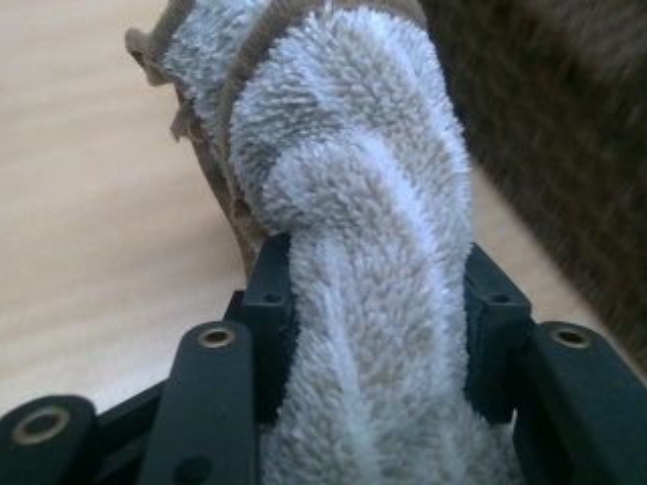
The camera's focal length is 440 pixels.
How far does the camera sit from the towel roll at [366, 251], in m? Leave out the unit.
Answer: 0.079
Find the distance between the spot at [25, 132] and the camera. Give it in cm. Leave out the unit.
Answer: 20.4
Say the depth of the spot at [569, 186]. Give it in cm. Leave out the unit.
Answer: 17.2
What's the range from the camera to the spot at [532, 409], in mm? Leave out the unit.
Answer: 70
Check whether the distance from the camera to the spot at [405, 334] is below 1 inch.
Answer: No
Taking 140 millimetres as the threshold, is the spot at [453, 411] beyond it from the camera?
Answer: No
